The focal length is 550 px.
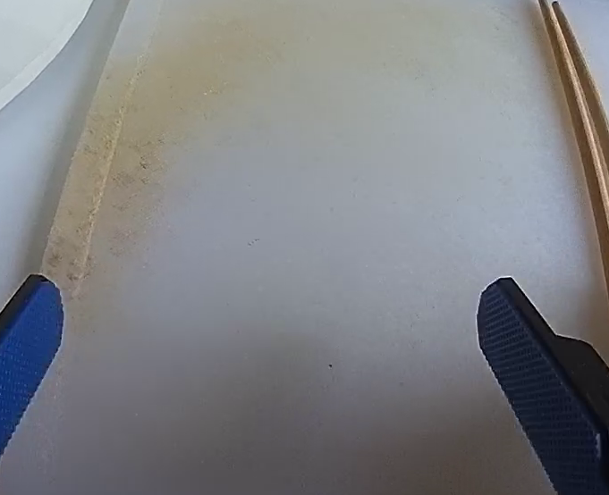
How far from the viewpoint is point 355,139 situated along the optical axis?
7.46 inches

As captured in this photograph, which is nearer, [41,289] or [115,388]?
[41,289]

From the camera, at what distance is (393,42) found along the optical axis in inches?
8.51

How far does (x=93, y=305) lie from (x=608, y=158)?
0.199 metres

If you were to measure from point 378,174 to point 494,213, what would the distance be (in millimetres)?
43

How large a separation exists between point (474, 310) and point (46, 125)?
164mm

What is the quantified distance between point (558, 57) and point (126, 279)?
0.682ft

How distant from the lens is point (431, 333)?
0.161 m

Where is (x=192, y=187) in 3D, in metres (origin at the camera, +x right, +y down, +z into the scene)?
(-0.036, -0.019, 0.173)

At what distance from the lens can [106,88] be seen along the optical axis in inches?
7.32

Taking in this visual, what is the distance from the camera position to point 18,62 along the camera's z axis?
16.6 centimetres

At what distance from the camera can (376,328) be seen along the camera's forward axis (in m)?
0.160

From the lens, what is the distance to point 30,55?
0.170m

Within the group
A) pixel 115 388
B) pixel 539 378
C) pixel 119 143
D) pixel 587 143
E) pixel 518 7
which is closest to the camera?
pixel 539 378

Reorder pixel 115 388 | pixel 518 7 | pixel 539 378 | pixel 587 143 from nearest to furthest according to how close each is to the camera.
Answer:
pixel 539 378
pixel 115 388
pixel 587 143
pixel 518 7

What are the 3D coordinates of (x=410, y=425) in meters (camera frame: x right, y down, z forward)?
(0.030, 0.051, 0.148)

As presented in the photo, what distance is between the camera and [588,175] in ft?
0.641

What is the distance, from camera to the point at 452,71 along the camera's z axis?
213 millimetres

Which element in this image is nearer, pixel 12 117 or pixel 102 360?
pixel 102 360

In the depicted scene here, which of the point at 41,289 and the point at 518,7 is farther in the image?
the point at 518,7

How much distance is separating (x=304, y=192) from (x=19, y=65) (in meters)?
0.110

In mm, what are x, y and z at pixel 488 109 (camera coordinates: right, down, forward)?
(74, -53, 206)
